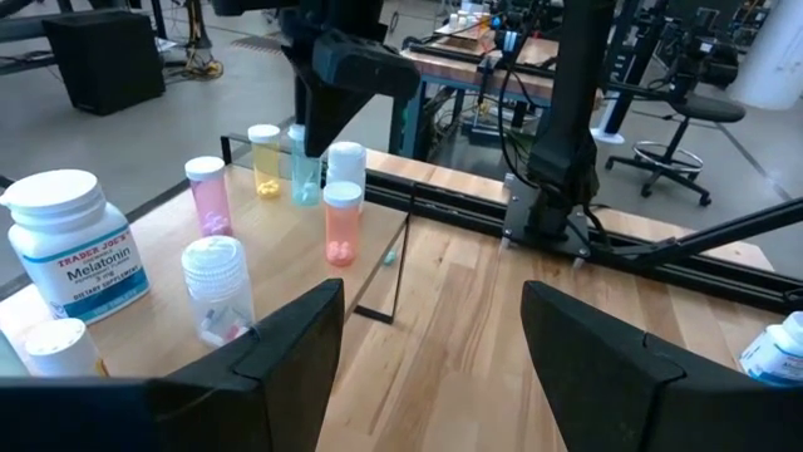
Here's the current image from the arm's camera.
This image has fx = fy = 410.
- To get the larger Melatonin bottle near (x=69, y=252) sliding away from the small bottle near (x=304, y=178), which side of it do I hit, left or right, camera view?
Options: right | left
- right
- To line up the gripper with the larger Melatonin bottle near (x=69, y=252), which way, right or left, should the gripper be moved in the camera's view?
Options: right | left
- left
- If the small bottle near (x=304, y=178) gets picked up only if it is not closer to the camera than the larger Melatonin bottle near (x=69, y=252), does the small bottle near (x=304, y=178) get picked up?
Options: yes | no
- yes
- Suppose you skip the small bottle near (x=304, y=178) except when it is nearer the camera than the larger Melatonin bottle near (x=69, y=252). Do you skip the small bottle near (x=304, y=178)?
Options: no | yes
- yes
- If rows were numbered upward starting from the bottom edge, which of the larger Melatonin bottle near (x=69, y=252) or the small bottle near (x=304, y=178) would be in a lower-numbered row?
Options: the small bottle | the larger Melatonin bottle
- the larger Melatonin bottle
